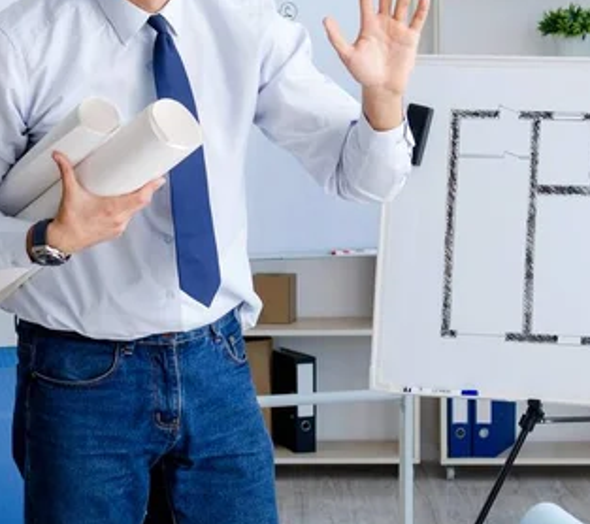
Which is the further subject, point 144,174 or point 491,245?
point 491,245

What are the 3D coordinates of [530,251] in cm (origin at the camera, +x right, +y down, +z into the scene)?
(47, -2, 314)

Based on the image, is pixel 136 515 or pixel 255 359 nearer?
pixel 136 515

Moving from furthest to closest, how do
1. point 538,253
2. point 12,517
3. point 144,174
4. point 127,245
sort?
point 538,253
point 12,517
point 127,245
point 144,174

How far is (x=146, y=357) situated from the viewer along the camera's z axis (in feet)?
7.27

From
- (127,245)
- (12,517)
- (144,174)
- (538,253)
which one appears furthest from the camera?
(538,253)

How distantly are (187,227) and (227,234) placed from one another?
11 centimetres

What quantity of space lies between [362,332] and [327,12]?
1.80 meters

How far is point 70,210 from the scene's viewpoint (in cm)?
200

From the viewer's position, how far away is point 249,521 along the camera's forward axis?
229 cm

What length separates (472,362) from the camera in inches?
124

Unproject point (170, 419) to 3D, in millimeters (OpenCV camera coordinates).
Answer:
(-172, 218, 2213)

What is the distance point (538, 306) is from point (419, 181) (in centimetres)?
35

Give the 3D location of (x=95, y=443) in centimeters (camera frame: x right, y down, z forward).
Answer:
(-27, 25, 220)

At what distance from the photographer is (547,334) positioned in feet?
10.2

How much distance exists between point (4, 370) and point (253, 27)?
0.79m

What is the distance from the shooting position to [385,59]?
219 centimetres

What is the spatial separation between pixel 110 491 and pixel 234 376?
0.24 m

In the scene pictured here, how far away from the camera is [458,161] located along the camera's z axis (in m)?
3.18

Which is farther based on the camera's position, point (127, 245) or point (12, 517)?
point (12, 517)

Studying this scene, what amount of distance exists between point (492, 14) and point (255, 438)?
3.52 m

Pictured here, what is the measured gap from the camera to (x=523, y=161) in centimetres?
315

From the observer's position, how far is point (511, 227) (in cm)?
315
